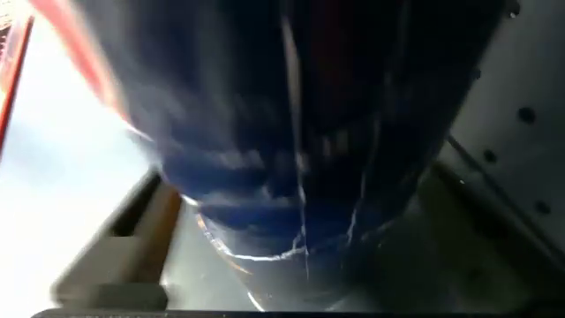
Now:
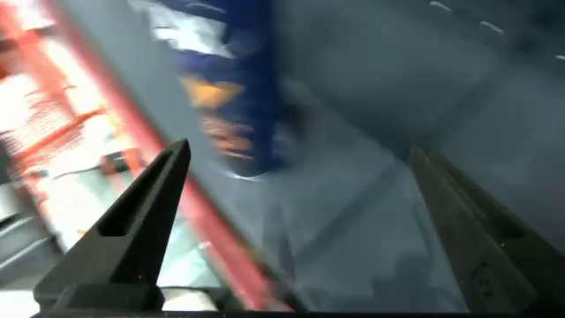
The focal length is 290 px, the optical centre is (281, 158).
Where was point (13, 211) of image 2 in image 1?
out of view
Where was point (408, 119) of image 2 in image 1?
out of view
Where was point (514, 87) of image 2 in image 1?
out of view
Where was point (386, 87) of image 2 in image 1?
out of view
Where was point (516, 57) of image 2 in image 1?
out of view
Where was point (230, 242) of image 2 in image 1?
out of view
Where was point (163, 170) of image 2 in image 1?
on the gripper
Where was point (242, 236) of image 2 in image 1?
out of view
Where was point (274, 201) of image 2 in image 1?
out of view
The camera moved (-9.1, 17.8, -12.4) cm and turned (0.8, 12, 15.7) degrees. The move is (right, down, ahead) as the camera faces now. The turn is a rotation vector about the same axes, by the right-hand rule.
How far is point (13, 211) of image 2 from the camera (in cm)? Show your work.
In image 1: out of view, so can't triangulate
Depth by eye ≈ 31.5 cm
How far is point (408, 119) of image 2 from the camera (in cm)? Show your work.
In image 1: out of view, so can't triangulate
Depth by eye ≈ 26.7 cm
